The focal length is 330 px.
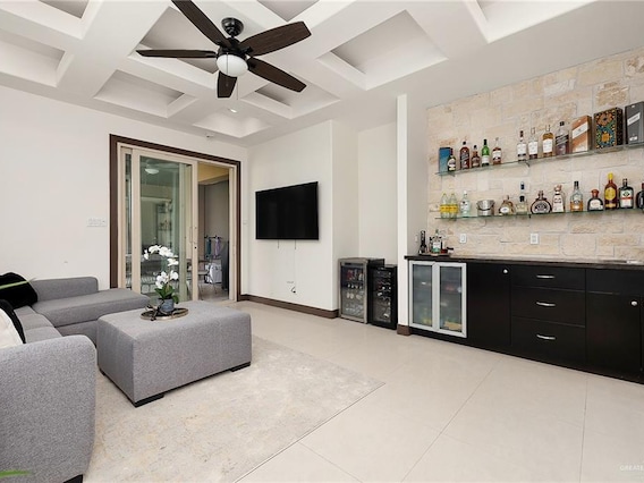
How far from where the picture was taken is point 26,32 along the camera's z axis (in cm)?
268

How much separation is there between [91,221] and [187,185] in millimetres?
1457

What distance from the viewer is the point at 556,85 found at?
329cm

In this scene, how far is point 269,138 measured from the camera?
17.9ft

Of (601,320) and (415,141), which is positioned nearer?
(601,320)

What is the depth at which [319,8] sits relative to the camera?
8.17ft

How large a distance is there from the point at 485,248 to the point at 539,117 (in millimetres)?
1475

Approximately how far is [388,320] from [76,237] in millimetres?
4040

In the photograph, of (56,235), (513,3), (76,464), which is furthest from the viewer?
(56,235)

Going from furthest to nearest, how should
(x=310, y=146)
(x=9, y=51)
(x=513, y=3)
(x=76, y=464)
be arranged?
(x=310, y=146), (x=9, y=51), (x=513, y=3), (x=76, y=464)

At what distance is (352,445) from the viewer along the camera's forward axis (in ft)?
5.98

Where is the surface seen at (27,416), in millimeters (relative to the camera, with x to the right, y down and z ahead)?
(-1263, 752, 1400)

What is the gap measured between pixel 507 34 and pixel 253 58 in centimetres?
206

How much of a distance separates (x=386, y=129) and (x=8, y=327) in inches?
178

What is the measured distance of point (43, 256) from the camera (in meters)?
3.82

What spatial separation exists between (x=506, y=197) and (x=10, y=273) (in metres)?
5.40

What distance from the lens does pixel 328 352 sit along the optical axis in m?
3.26

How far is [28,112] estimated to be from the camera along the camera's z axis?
3748 millimetres

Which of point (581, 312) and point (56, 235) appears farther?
point (56, 235)

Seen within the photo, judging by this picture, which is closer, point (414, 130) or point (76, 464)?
point (76, 464)

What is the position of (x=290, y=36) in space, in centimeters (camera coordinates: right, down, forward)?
(-21, -141, 225)

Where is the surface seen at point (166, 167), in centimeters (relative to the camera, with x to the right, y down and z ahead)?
(-239, -114, 501)

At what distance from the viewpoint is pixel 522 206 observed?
3407 mm
